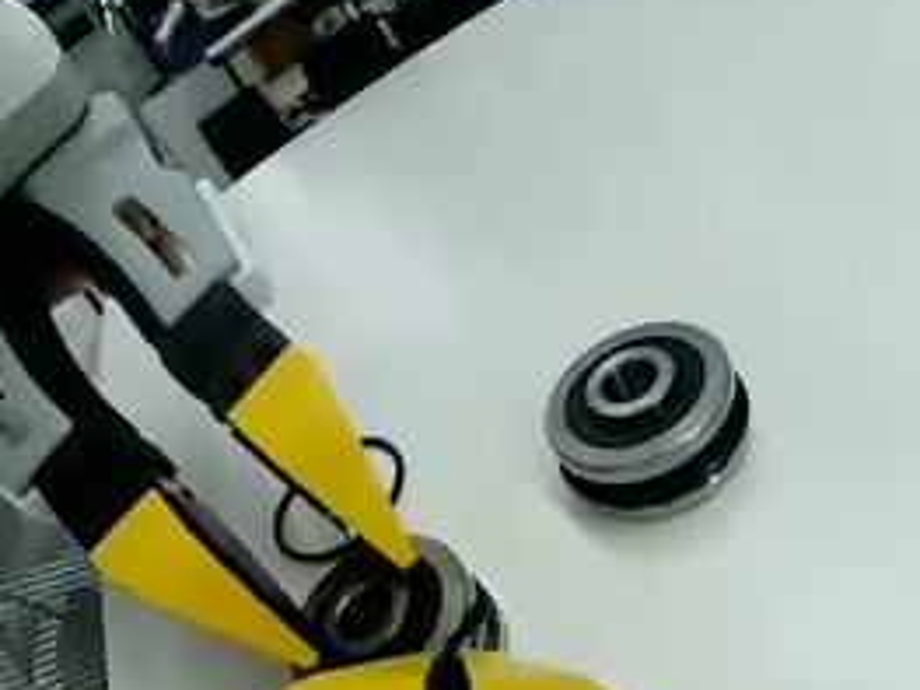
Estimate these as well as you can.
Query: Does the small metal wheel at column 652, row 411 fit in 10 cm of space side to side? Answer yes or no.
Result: yes
